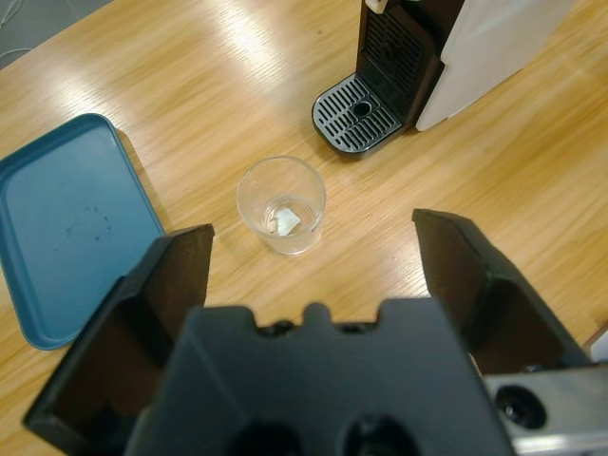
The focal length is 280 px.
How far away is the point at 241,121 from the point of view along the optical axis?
1.089 ft

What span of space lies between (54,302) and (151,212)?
0.454ft

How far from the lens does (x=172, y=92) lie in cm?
34.3

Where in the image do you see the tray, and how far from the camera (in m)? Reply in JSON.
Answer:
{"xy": [66, 223], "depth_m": 0.311}

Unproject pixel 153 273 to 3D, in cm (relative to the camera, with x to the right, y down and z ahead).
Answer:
(-4.4, 0.8, 7.9)

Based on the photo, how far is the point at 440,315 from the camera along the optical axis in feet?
0.18

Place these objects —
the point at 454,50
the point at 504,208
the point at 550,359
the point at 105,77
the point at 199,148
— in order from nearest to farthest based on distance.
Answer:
1. the point at 550,359
2. the point at 454,50
3. the point at 504,208
4. the point at 199,148
5. the point at 105,77

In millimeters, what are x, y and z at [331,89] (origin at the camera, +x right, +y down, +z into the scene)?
(23, -171, 308)

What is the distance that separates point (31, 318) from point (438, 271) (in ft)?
1.29

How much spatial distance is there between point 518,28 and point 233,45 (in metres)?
0.31

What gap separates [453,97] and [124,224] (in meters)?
0.37

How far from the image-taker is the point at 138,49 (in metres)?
0.36

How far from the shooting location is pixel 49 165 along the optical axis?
326 millimetres

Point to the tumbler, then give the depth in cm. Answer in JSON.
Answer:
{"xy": [281, 203], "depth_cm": 30.9}

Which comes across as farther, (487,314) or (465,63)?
(465,63)

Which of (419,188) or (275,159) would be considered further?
(419,188)

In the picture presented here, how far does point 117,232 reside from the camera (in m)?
0.31

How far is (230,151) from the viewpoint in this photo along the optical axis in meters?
0.32

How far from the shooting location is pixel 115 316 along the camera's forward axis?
0.07 meters
